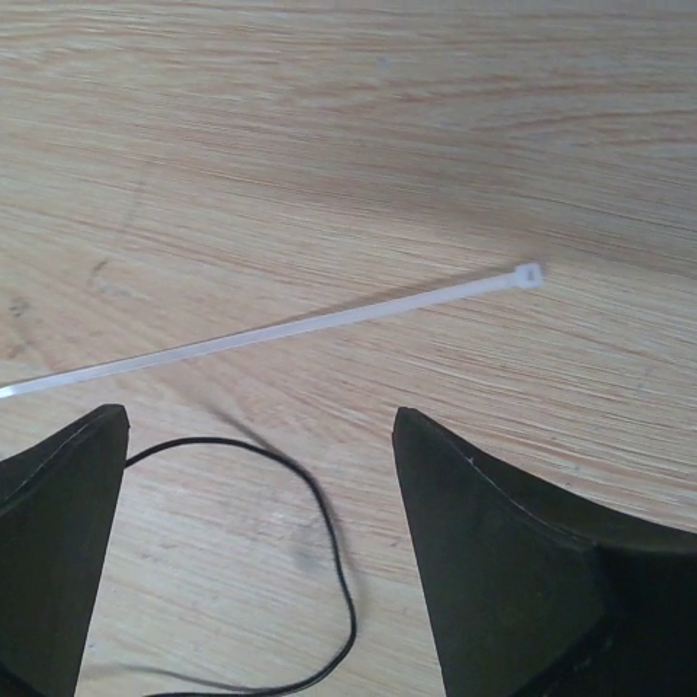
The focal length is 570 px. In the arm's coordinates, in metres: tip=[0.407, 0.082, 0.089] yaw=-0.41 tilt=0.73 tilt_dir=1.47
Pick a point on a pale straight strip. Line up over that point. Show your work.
Pale straight strip: at (526, 276)
Going straight down, the gripper lands at: (315, 361)
Offset right in the picture ≈ 0.074 m
Offset up in the picture ≈ 0.035 m
Picture right, in the arm's axes = (cos(yaw), sin(yaw)) = (cos(-0.41), sin(-0.41)) = (0.917, -0.399)
Picture up, in the arm's axes = (-sin(yaw), cos(yaw)) = (0.399, 0.917)
Move = offset right * picture right + offset up * picture up = 0.074 * (0.917, -0.399) + 0.035 * (0.399, 0.917) = (0.082, 0.003) m
New position = tip + move = (0.407, 0.082) + (0.082, 0.003) = (0.489, 0.085) m
Distance to move = sqrt(0.082^2 + 0.003^2) = 0.082 m
Lined up before the move (within 0.02 m)? 0.082 >= 0.02, so no
